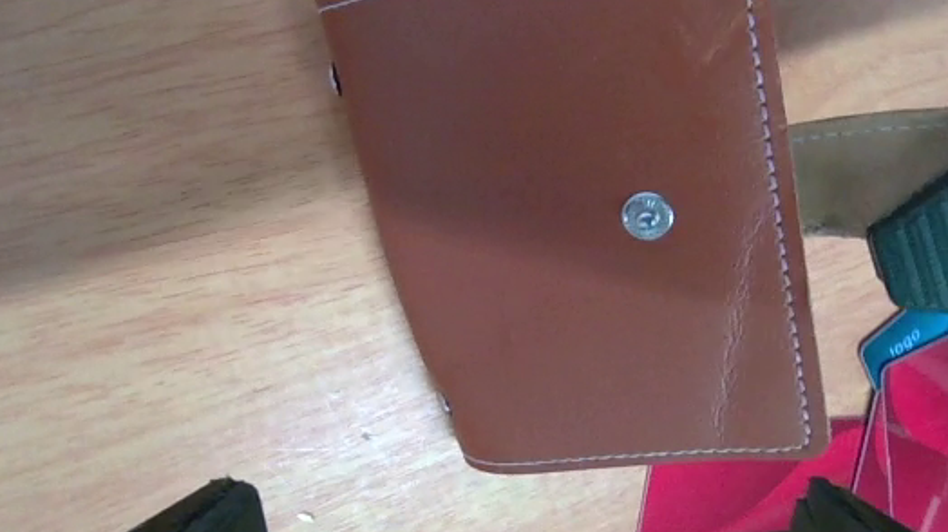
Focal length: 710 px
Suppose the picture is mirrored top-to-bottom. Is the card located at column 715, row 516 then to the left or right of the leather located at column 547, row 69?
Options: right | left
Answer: right
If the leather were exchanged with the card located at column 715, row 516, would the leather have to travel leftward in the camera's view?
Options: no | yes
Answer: no
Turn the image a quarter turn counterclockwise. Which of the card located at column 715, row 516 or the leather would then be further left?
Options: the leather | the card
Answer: the leather
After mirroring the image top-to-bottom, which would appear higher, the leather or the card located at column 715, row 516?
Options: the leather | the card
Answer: the card
